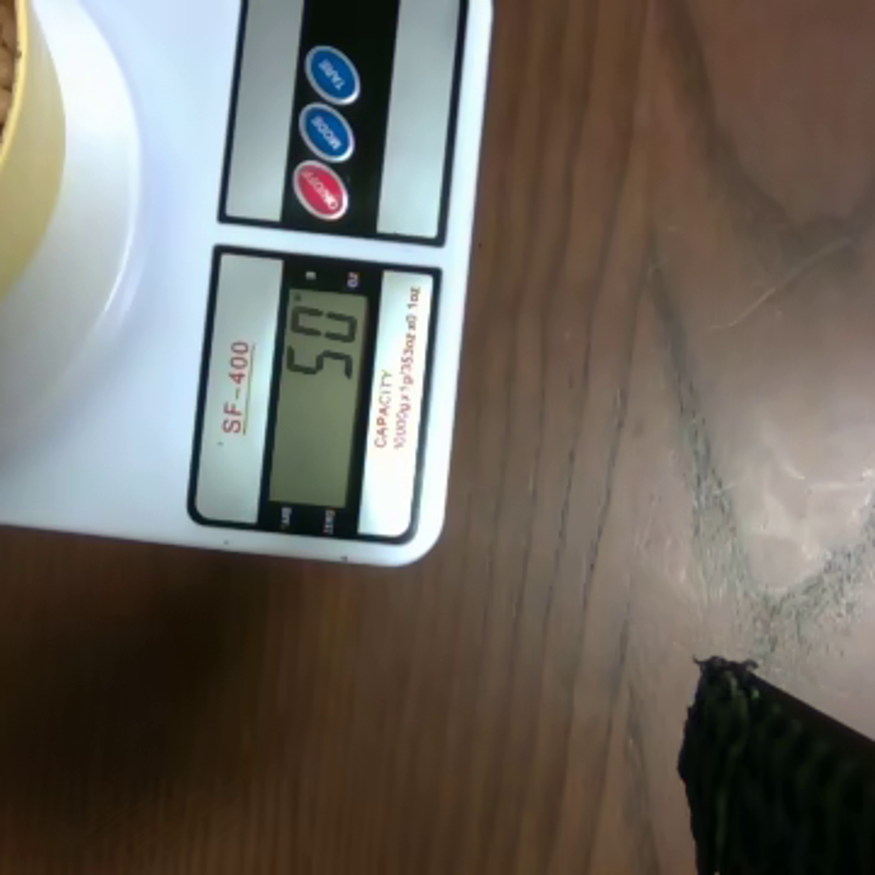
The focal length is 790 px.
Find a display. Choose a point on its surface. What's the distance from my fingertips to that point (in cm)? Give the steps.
Where the fingertips would meet: pixel (315, 718), depth ≈ 9.5 cm
Display: pixel (326, 314), depth ≈ 19.6 cm
Ahead = object depth - fingertip depth = 19.6 - 9.5 = 10.1 cm
Right of the fingertips ≈ 0.2 cm
Down from the fingertips ≈ -6.5 cm
Total distance = √(ahead² + right² + down²) = √(10.1² + 0.2² + (-6.5)²) = 12.0 cm
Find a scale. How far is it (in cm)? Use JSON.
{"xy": [190, 399], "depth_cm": 19.4}
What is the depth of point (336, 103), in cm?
20.0
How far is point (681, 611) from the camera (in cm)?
19.9
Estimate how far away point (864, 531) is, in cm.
19.6
